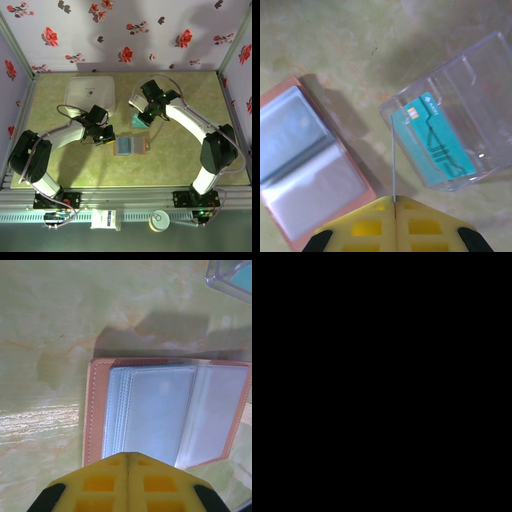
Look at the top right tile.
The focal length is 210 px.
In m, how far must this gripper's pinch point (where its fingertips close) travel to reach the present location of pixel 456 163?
0.114

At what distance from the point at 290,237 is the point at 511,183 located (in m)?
0.247

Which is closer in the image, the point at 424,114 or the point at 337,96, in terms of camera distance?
the point at 424,114

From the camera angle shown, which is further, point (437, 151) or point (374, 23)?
point (374, 23)

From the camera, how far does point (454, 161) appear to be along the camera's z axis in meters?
0.190

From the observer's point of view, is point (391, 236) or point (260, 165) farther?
point (260, 165)

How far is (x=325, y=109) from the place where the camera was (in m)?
0.226

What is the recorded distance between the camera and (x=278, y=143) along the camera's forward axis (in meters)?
0.210

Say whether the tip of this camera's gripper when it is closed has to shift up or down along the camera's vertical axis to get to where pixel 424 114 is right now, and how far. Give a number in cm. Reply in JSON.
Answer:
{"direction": "up", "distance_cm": 4.7}

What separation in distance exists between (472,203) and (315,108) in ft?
0.667

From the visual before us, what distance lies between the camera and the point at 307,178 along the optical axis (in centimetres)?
21.2

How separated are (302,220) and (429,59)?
219mm

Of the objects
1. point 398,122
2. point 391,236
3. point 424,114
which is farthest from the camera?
point 398,122

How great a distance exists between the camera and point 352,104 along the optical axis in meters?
0.226

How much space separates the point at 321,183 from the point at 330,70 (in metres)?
0.121

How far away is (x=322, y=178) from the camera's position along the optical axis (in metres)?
0.212

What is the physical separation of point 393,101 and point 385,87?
0.018 meters

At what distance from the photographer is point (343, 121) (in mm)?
226

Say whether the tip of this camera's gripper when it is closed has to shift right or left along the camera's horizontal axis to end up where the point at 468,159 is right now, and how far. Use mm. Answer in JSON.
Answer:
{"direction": "right", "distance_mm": 70}

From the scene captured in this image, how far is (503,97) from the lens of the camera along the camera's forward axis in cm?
22.7

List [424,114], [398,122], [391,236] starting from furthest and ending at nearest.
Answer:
[398,122] → [424,114] → [391,236]

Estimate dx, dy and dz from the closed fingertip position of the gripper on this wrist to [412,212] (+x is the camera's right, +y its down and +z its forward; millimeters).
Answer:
(5, -5, -19)

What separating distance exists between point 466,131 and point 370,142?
0.108 meters

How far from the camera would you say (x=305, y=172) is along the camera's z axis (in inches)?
8.40

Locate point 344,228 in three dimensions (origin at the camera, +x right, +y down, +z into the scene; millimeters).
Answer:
(-13, 32, 65)

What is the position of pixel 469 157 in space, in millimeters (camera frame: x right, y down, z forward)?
(75, 28, 182)

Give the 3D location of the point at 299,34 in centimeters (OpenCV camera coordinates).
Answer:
(-9.5, -10.0, 22.5)
